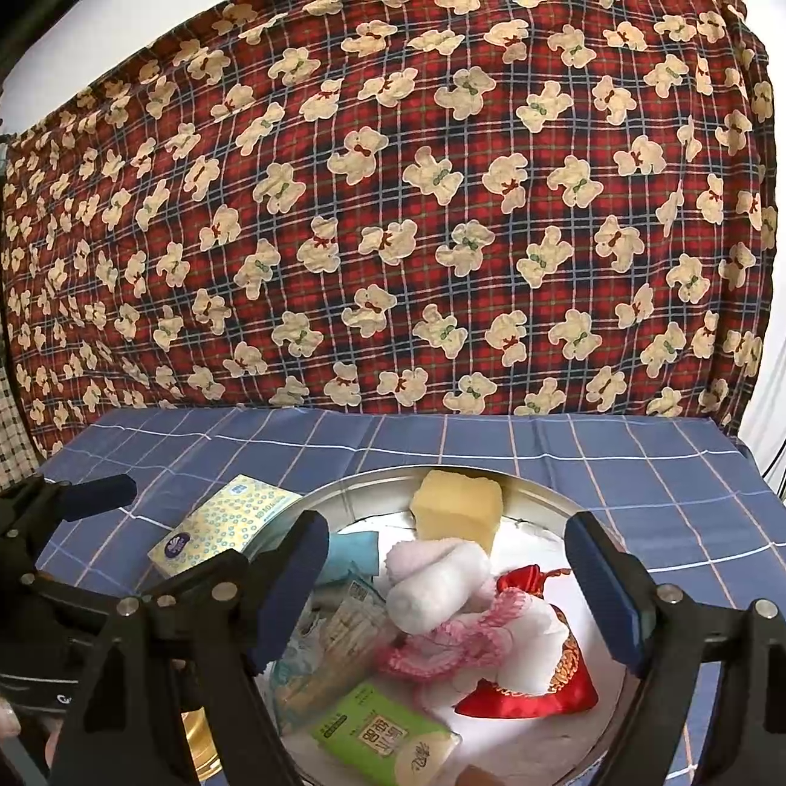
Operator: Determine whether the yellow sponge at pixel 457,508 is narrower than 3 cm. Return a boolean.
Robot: false
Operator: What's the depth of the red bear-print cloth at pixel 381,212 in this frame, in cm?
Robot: It's about 41 cm away.
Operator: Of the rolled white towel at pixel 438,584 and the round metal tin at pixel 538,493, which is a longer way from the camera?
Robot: Farther: the round metal tin
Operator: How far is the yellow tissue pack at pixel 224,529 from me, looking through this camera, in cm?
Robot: Estimated at 25 cm.
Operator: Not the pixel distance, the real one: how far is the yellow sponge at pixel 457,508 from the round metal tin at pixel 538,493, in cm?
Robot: That's roughly 7 cm.
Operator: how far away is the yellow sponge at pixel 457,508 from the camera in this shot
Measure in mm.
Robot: Looks like 275 mm.
